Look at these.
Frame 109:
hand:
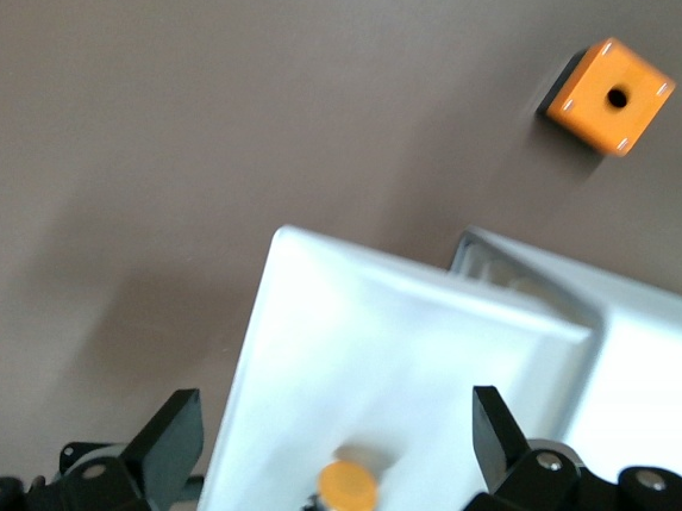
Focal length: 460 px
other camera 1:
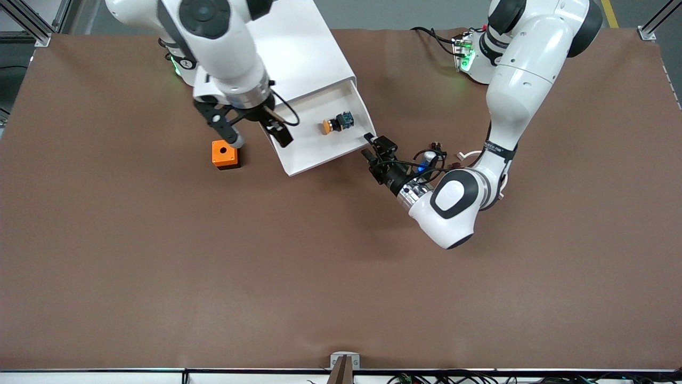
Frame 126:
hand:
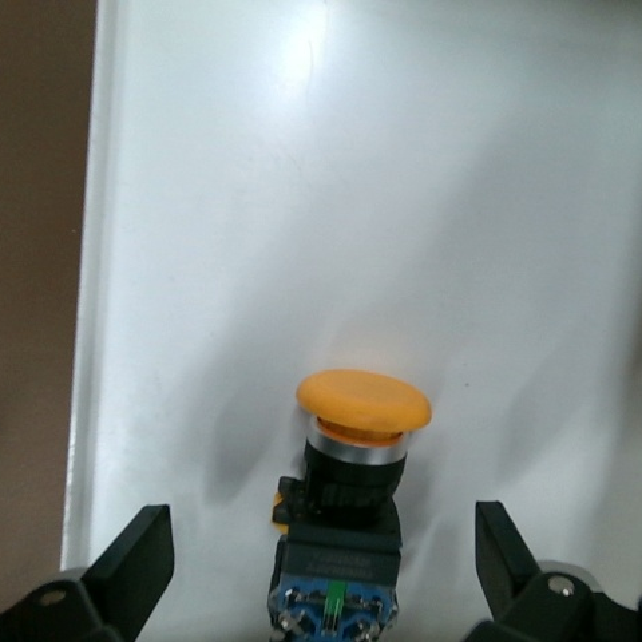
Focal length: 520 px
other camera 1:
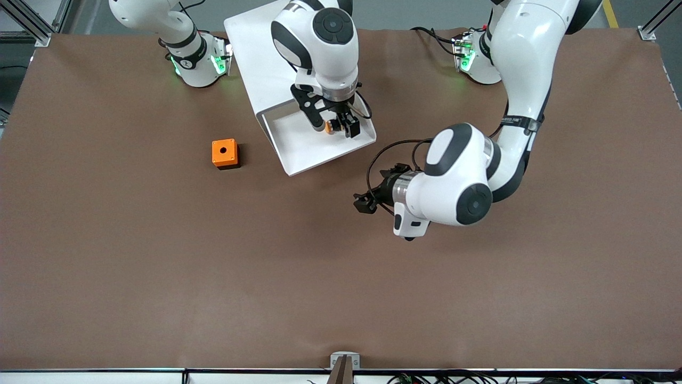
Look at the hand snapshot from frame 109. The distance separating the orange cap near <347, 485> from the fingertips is 16.5 centimetres.
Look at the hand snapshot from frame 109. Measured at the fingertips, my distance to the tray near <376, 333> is 11.9 centimetres.
